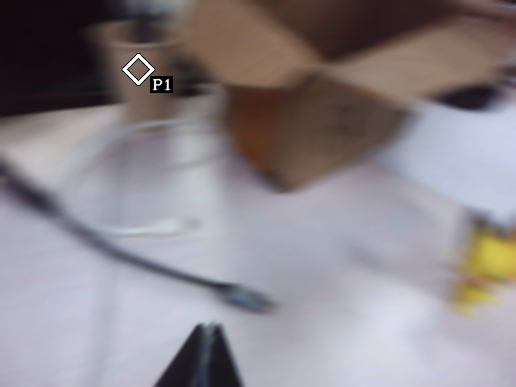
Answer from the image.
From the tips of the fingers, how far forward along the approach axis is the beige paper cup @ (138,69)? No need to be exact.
Approximately 11 inches.
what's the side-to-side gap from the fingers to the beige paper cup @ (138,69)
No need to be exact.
Just about 4 inches to the left.
